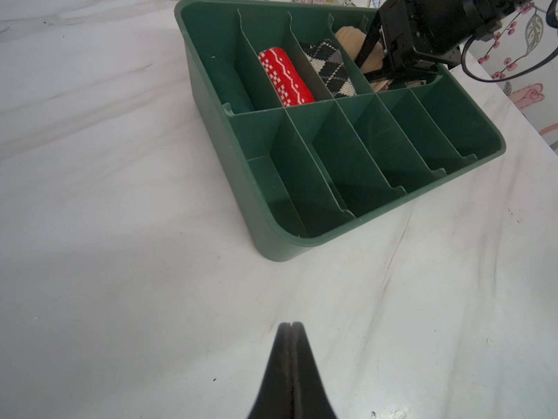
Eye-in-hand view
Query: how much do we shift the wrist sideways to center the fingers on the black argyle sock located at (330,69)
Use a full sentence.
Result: To line the gripper up with the black argyle sock located at (330,69), it needs to move 4.7 cm to the right.
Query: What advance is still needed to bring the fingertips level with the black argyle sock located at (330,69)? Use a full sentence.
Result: The approach depth from the fingertips to the black argyle sock located at (330,69) is about 23.9 cm.
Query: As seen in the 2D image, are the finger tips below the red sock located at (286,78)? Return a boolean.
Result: True.
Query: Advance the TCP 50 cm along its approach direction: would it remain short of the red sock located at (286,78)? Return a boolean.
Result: false
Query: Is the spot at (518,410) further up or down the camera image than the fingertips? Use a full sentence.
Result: In the camera image, the spot at (518,410) appears further down.
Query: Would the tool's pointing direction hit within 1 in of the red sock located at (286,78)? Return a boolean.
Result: false
